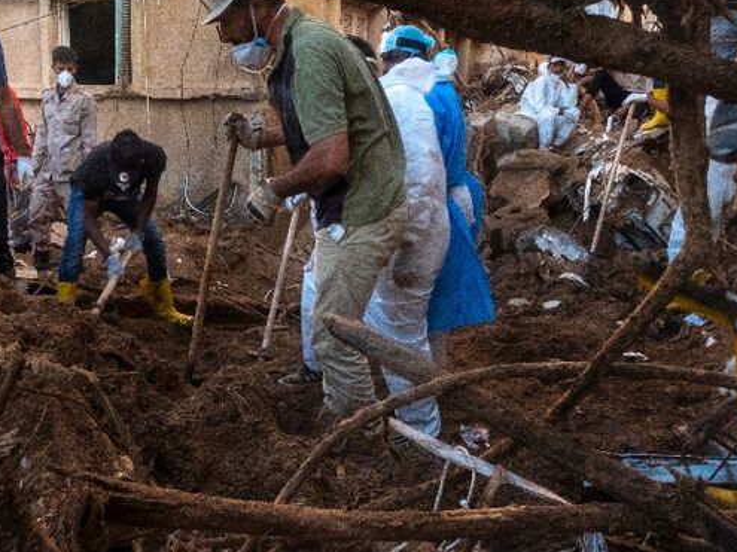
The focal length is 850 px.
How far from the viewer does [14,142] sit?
19.1ft

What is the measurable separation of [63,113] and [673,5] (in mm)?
7377

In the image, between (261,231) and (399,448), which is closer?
(399,448)

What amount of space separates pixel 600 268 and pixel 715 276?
675 centimetres

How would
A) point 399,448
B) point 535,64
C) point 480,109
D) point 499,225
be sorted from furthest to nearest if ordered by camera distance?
1. point 535,64
2. point 480,109
3. point 499,225
4. point 399,448

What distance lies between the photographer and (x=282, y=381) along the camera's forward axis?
15.1 feet

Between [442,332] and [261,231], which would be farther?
[261,231]

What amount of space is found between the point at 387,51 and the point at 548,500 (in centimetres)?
341

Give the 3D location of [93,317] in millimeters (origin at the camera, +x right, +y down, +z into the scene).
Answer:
(-1348, 202, 4056)

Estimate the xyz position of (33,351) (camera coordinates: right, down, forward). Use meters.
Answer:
(-1.23, 0.28, 3.02)

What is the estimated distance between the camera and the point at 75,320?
3721mm

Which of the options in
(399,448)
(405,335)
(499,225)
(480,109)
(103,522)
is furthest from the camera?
(480,109)

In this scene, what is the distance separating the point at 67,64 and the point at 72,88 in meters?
0.22

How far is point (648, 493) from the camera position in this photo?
161 cm

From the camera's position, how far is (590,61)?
151cm

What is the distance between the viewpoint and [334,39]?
3.53 m

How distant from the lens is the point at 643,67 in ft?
4.91

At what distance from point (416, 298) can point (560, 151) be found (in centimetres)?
799

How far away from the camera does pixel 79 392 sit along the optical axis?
8.73 ft

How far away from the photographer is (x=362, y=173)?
3696mm

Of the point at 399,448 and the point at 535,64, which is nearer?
the point at 399,448

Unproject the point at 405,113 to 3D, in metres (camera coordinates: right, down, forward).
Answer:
(0.18, -0.80, 4.32)

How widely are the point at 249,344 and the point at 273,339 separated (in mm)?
179
